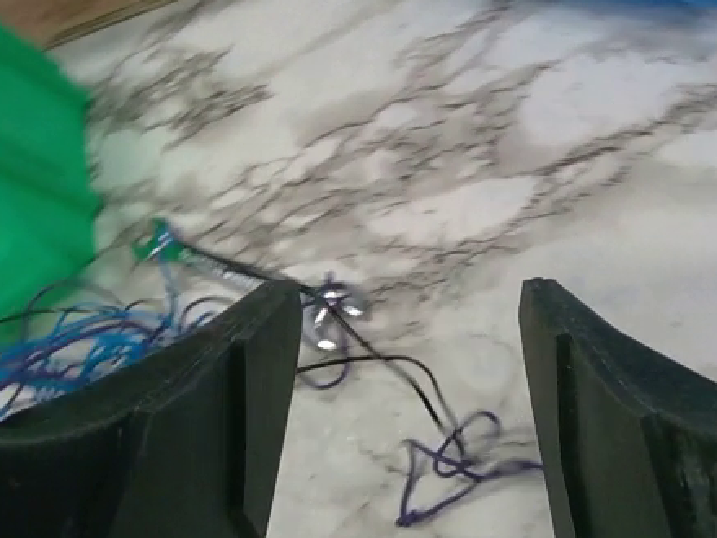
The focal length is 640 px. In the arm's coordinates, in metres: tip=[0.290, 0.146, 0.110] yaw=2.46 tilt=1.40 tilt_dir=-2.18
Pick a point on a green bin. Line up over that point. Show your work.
Green bin: pixel (2, 199)
Where the gripper would land: (529, 387)
Error right in the image: about -0.226 m
Error up in the image: about 0.096 m
Image right, in the arm's axes = (cos(yaw), sin(yaw)) = (cos(2.46), sin(2.46)) = (-0.777, 0.630)
Image up, in the arm's axes = (-sin(yaw), cos(yaw)) = (-0.630, -0.777)
Move = error right * image right + error up * image up = -0.226 * (-0.777, 0.630) + 0.096 * (-0.630, -0.777) = (0.115, -0.217) m
Target = tip + move = (0.290, 0.146) + (0.115, -0.217) = (0.405, -0.071) m
Distance to move = sqrt(0.115^2 + (-0.217)^2) = 0.246 m
Lined up to begin with (within 0.02 m)? 0.246 >= 0.02, so no
